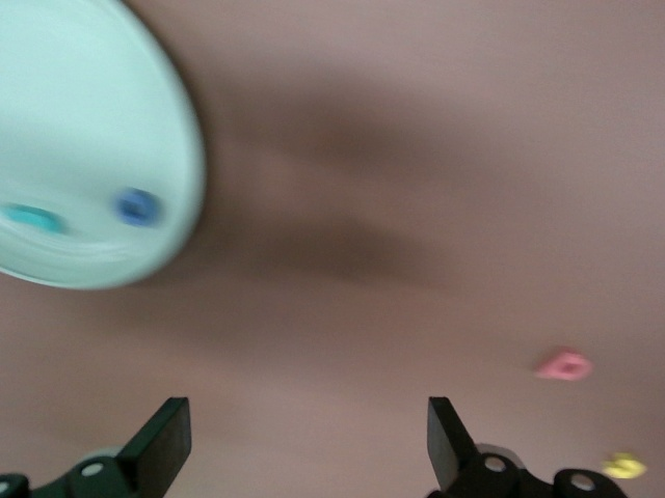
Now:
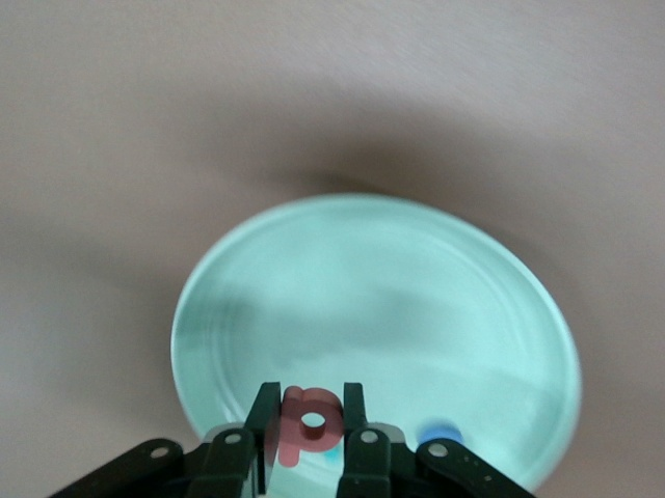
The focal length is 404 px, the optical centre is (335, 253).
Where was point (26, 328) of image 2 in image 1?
out of view
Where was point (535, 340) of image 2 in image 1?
[167, 93]
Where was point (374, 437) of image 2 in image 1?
on the gripper
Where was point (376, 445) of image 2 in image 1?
on the gripper
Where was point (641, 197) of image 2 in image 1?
out of view
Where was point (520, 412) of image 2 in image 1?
[181, 169]
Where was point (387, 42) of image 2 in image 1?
out of view
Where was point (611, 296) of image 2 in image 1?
[231, 56]
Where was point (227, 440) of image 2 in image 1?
on the gripper
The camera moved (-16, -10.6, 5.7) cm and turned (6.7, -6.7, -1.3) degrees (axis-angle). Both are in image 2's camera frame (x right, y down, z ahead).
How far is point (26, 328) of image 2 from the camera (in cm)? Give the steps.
Same point in image 1: out of view, so can't triangulate
Depth ≈ 25.5 cm
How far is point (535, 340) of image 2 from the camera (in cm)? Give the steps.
Same point in image 1: (167, 93)
Lens distortion: small
Corrected for the turn = (167, 93) rotated by (-6.7, 6.7, 1.3) degrees = (228, 148)
Parallax in x = 228 − 535 = -307 px
Pixels from centre = 228 − 335 = -107 px
Depth = (focal length × move right − pixels from centre × move ahead) ÷ parallax = (404 × (-16) − (-107) × 5.7) ÷ (-307) = (-6464 − (-609.9)) ÷ (-307) = -5854.1 ÷ (-307) = 19.1 cm
